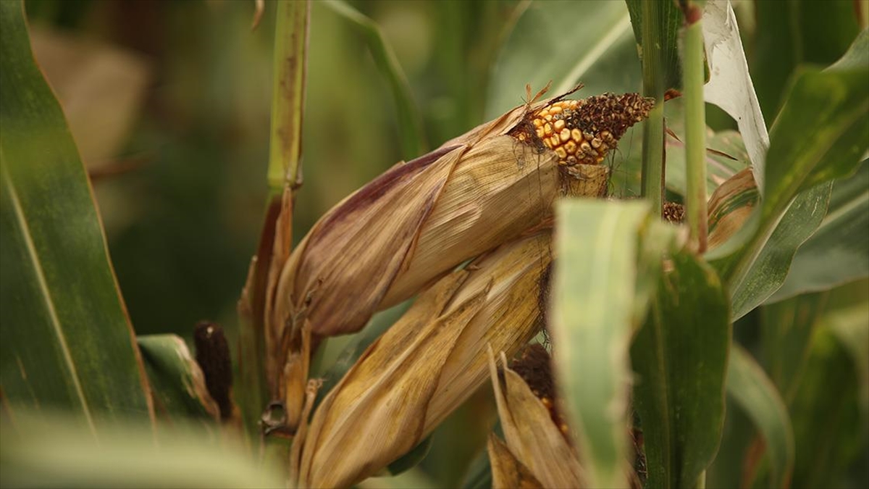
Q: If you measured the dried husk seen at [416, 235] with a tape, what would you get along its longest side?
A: around 9.7 inches
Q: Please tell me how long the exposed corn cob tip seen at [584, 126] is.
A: around 3.0 inches
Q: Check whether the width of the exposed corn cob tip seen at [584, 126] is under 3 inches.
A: yes
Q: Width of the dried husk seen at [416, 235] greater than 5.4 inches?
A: no
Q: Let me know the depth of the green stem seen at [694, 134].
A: around 26.1 inches
